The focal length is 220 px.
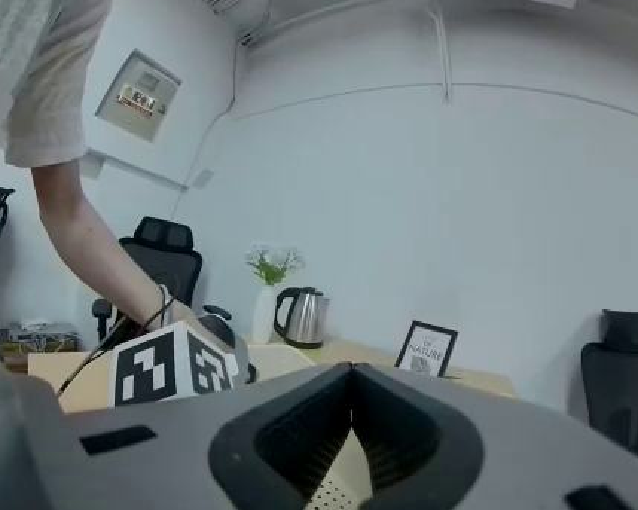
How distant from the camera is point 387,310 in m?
0.96

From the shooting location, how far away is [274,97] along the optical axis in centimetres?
155.1

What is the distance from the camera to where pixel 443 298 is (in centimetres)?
84.6

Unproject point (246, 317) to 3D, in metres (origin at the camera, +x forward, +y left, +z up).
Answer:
(1.373, 0.462, -0.389)

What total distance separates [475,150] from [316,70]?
1276mm

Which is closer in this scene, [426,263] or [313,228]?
[426,263]

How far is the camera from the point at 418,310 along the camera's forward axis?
891 mm

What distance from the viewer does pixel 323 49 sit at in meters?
1.39

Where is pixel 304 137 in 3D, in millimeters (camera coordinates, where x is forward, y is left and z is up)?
(1333, 106, 739)

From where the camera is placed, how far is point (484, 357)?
726mm

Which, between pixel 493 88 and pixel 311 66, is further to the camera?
pixel 311 66

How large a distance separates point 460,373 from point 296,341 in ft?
2.11

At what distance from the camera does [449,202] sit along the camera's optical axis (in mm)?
879

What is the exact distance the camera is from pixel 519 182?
0.73 meters

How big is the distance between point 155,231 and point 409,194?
148.0cm

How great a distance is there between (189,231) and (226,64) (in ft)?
5.36

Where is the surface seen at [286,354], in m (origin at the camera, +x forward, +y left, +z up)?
(0.690, 0.110, -0.319)

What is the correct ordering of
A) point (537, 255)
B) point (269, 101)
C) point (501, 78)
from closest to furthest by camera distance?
point (537, 255) < point (501, 78) < point (269, 101)

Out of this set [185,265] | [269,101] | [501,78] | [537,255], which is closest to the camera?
[537,255]

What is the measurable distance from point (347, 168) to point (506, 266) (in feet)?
2.97

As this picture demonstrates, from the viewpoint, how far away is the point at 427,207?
92.6cm

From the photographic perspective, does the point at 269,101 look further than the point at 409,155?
Yes

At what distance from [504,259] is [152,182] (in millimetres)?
2229
